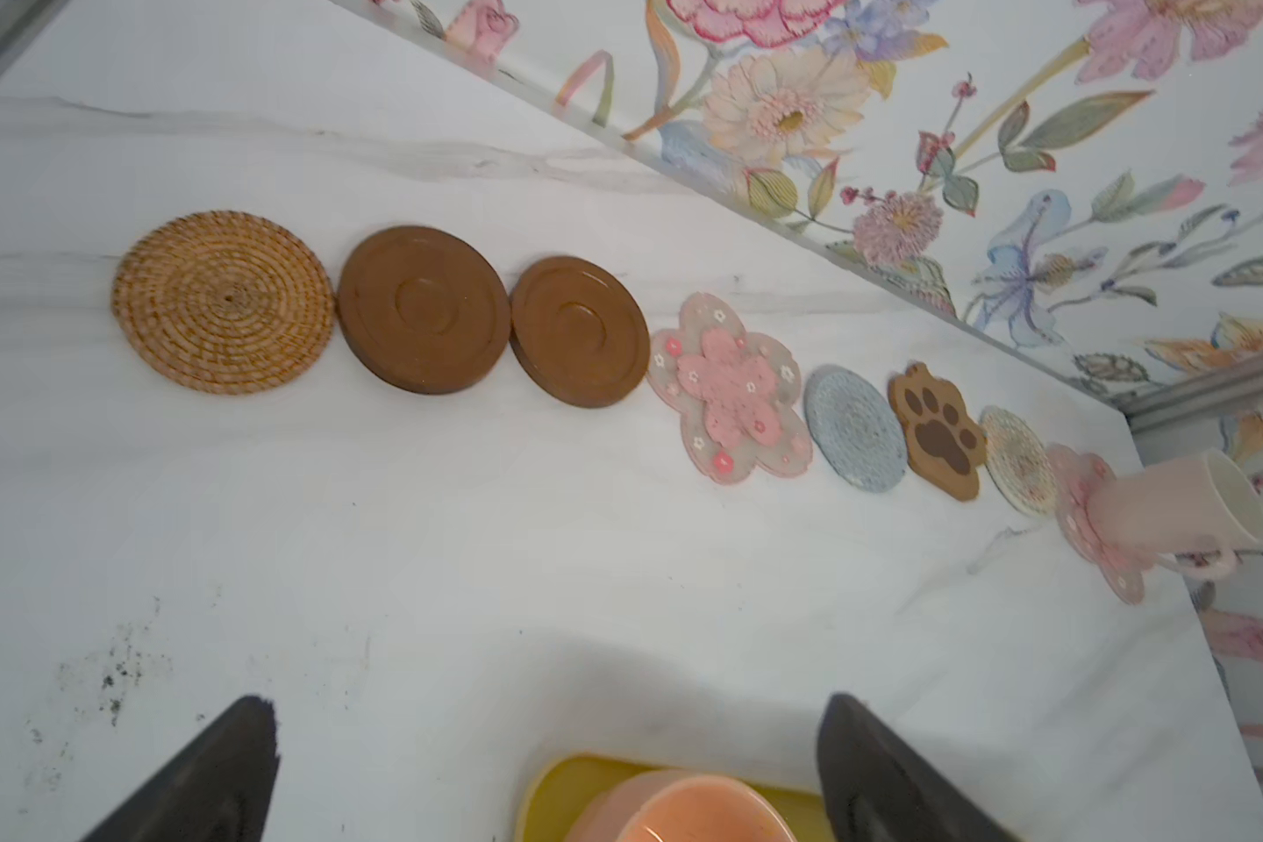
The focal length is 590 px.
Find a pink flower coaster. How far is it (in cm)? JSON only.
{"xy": [723, 373], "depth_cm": 46.7}
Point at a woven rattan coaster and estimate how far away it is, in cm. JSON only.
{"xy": [219, 288], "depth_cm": 32.6}
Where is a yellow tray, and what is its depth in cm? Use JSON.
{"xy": [565, 789], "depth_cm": 29.7}
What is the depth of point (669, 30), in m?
0.49
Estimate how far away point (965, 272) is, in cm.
65.4
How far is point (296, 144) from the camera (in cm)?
38.8
